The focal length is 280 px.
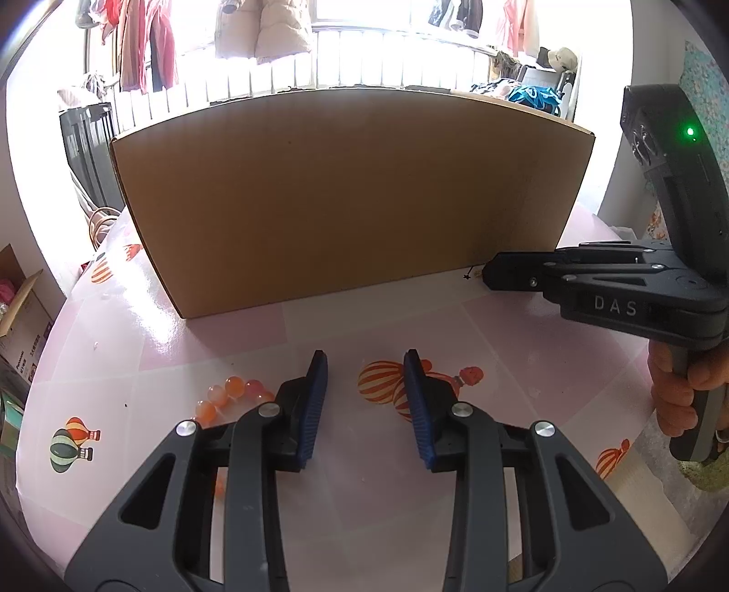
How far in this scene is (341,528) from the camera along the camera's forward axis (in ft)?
0.24

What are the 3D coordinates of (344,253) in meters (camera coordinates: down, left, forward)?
(-0.020, 0.012, 0.146)

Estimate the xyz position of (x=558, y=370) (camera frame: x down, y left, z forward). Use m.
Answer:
(0.044, -0.106, 0.124)

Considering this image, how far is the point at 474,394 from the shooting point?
0.386 feet

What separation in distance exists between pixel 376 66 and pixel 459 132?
1948 millimetres

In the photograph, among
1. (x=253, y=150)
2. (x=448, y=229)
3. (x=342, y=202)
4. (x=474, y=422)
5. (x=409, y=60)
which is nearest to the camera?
(x=474, y=422)

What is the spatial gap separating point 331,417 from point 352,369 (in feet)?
0.09

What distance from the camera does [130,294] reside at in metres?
0.16

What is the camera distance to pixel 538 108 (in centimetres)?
99.6

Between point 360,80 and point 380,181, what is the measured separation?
1928 millimetres

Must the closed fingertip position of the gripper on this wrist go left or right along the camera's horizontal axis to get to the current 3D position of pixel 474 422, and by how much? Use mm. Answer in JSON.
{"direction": "right", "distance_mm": 31}

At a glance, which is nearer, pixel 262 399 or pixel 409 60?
pixel 262 399

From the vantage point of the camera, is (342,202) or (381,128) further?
(342,202)

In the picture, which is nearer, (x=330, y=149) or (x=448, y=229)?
(x=330, y=149)

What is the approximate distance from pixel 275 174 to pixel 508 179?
0.412 ft

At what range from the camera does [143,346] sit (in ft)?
0.42

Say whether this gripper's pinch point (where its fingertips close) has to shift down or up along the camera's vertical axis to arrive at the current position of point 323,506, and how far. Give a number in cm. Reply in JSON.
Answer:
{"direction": "down", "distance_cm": 4.6}

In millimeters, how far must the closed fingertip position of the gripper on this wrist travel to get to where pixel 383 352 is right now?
11

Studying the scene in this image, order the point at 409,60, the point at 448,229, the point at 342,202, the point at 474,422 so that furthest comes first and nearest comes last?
the point at 409,60, the point at 448,229, the point at 342,202, the point at 474,422

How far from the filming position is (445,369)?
12.8 centimetres

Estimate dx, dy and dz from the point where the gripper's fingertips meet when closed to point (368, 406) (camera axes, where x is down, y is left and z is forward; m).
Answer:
(0.016, -0.001, -0.016)

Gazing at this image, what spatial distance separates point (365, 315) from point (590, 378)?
0.14 m

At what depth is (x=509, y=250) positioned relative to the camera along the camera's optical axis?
186 millimetres

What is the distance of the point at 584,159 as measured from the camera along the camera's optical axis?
141 mm

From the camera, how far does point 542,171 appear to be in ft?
0.46

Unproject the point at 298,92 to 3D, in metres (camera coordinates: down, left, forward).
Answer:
(-0.075, 0.026, 0.083)
